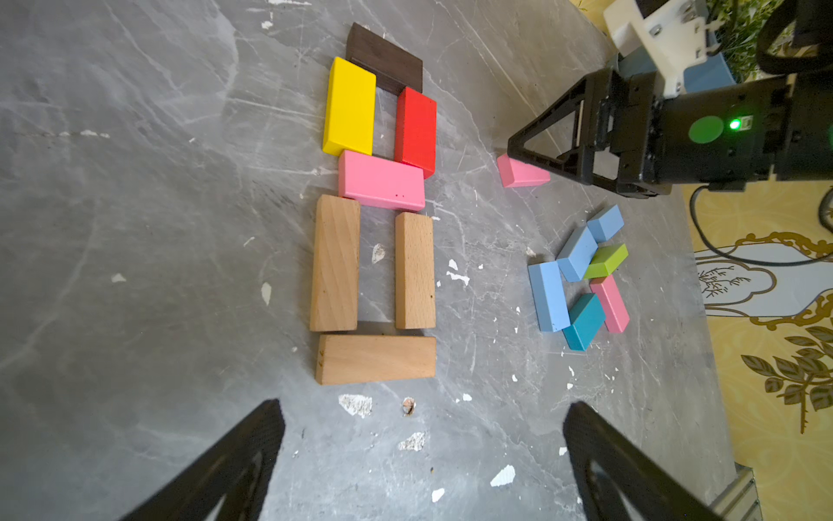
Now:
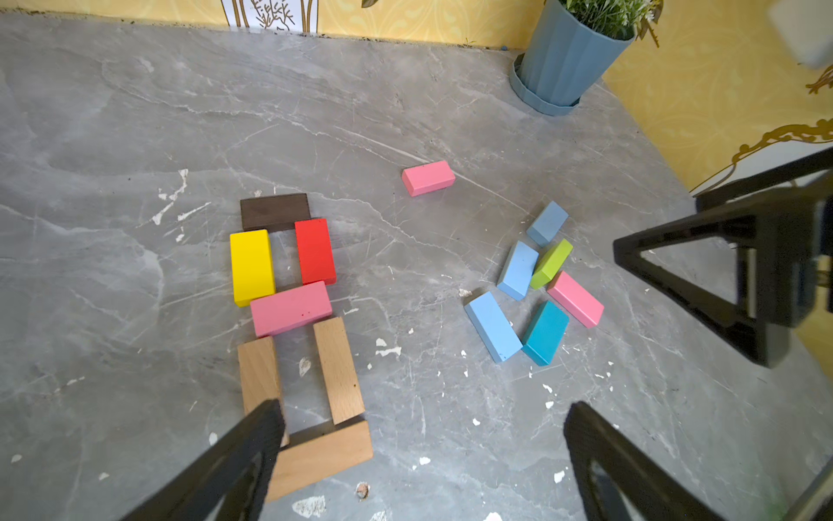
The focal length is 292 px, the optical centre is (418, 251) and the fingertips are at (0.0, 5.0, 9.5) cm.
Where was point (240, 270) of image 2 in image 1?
[339, 107]
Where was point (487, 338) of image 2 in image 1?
[545, 305]
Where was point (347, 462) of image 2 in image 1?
[407, 372]
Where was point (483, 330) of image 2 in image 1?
[543, 295]
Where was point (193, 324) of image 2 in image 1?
[266, 142]
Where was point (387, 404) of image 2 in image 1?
[447, 330]
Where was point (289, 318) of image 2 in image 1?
[381, 192]
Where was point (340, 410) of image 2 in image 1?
[413, 316]
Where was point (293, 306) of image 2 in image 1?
[388, 181]
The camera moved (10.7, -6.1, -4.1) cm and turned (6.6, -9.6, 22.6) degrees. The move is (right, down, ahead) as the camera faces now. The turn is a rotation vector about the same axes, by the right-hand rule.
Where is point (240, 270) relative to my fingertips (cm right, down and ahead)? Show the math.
Same point in image 1: (339, 107)
Lens distortion: small
Corrected for the turn = (339, 107) rotated by (-6.6, 9.6, -22.6) degrees = (352, 179)
Disparity in x = 352 − 240 = 112 px
Pixels from centre = 352 − 418 = -66 px
Depth = (focal length × move right − pixels from centre × move ahead) ÷ disparity = (292 × 10.7 − (-66) × (-4.1)) ÷ 112 = (3124.4 − 270.6) ÷ 112 = 2853.8 ÷ 112 = 25.5 cm
Right of the camera = (x − centre x) × depth ÷ focal length = (240 − 418) × 25.5 ÷ 292 = -15.5 cm
Down from the camera = (y − centre y) × depth ÷ focal length = (270 − 251) × 25.5 ÷ 292 = 1.7 cm
Offset = (right, down, depth) − fingertips = (-15.5, 1.7, 25.5) − (0.0, 5.0, 9.5) = (-15.5, -3.3, 16.0) cm
Between the fingers? no
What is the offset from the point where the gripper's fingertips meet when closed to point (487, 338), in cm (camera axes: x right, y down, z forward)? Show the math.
Same point in image 1: (545, 305)
Lens distortion: small
Corrected for the turn = (545, 305) rotated by (-6.6, 9.6, -22.6) degrees = (630, 277)
Disparity in x = 630 − 487 = 143 px
Pixels from centre = 630 − 418 = 212 px
Depth = (focal length × move right − pixels from centre × move ahead) ÷ disparity = (292 × 10.7 − 212 × (-4.1)) ÷ 143 = (3124.4 − (-869.2)) ÷ 143 = 3993.6 ÷ 143 = 27.9 cm
Right of the camera ≈ 6.6 cm
Down from the camera ≈ 7.9 cm
Offset = (right, down, depth) − fingertips = (6.6, 7.9, 27.9) − (0.0, 5.0, 9.5) = (6.6, 2.9, 18.4) cm
Between the fingers? no
